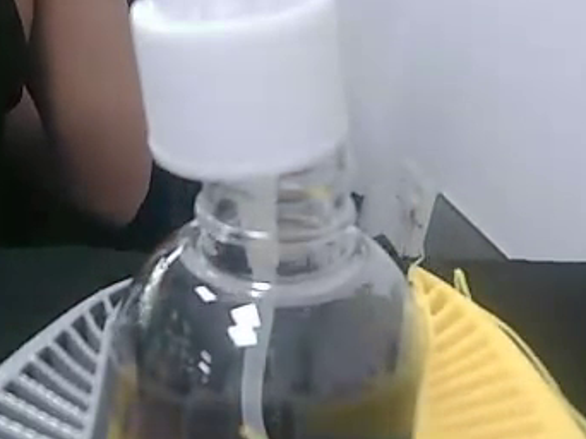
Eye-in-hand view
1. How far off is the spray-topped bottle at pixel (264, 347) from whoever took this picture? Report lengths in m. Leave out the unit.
0.099
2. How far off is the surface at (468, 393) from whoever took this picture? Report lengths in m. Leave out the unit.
0.105
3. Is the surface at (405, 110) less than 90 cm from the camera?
No.
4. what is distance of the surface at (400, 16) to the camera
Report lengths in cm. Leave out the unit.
154.2
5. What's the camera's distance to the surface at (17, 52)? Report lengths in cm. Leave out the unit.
56.1
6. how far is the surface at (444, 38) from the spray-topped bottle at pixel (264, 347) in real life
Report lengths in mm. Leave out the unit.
1372
